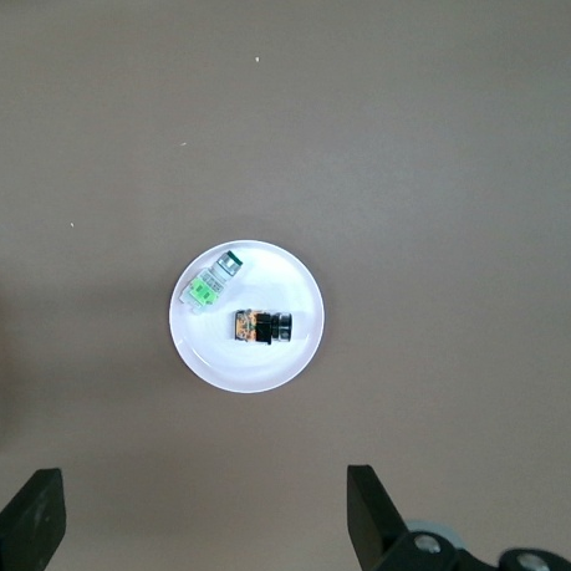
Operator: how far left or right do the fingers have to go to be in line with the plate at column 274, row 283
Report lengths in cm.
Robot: 6.0 cm right.
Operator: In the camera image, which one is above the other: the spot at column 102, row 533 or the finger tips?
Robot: The finger tips.
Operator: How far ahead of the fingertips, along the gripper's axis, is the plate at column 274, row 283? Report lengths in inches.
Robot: 16.8 in.
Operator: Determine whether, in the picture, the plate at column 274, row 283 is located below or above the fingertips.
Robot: Above.
